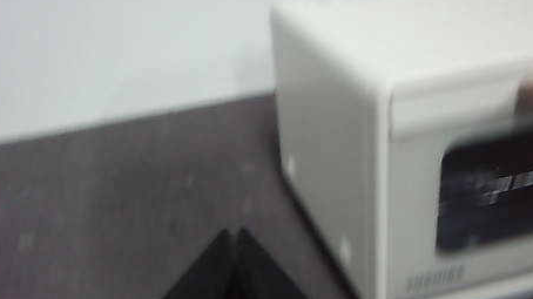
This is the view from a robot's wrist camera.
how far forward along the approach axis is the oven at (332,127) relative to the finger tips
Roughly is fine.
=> Still 22 centimeters.
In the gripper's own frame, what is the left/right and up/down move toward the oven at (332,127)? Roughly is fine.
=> The gripper should go 6 centimeters to the right and 6 centimeters down.
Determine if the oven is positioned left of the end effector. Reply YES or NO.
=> NO.
